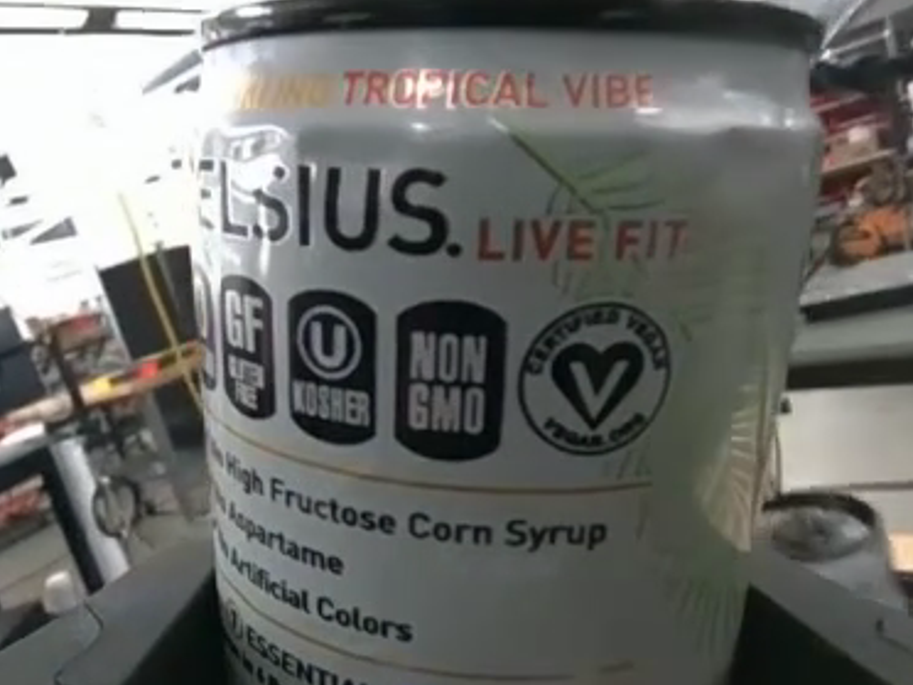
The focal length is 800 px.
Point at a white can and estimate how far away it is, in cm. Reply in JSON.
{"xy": [511, 163], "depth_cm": 5.3}
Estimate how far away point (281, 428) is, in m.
0.065
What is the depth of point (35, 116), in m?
4.508
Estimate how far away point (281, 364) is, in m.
0.063
